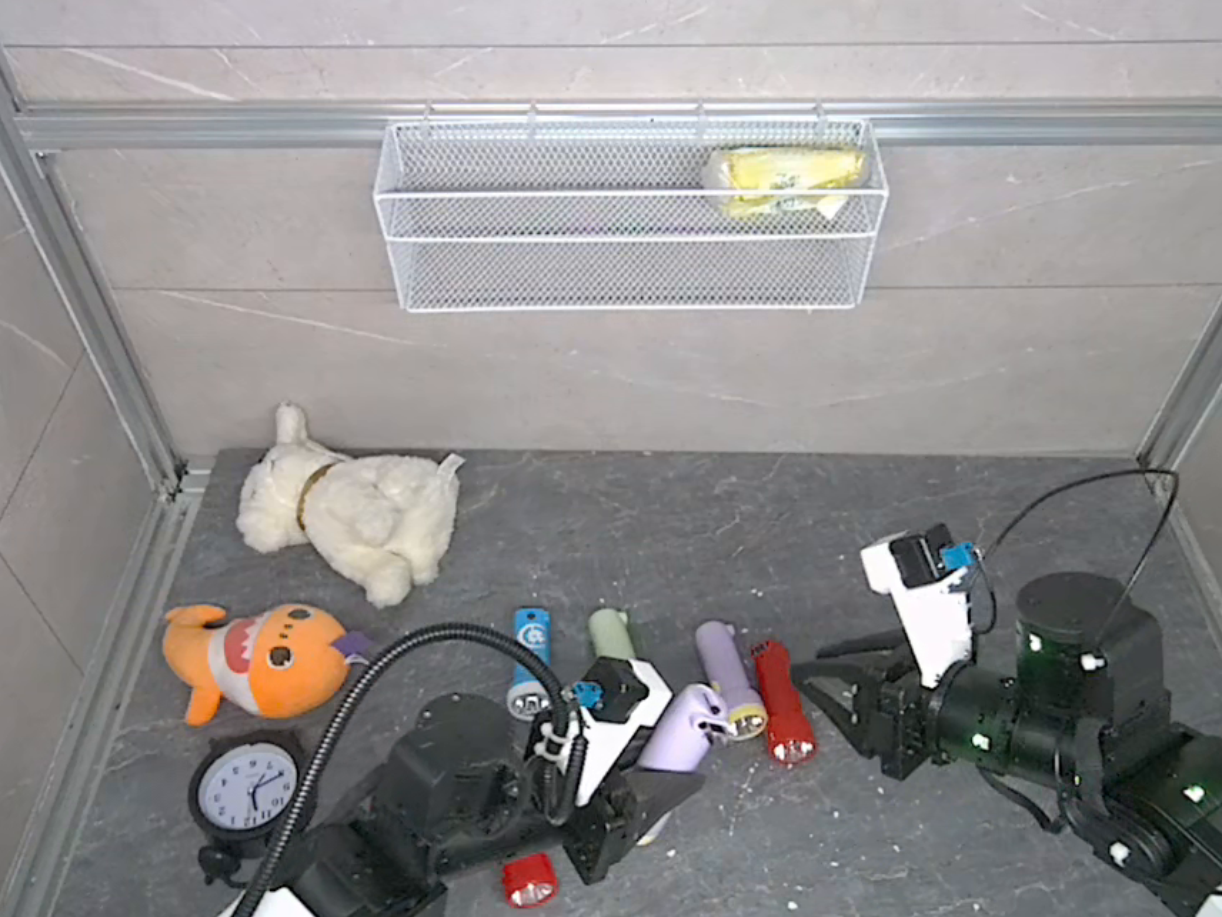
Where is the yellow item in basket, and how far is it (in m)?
(750, 183), 0.871 m
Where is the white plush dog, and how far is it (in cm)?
(384, 524), 103.7 cm
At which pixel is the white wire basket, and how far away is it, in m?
(704, 212), 0.915 m
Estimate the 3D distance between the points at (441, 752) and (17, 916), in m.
0.62
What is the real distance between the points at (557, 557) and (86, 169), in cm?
59.5
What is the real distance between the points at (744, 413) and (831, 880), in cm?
54.0
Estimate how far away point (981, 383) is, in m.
1.19
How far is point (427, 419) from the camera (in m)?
1.22
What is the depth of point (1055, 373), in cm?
118.0
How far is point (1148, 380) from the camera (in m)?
1.18
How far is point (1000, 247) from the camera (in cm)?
105.1
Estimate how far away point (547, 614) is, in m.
1.07
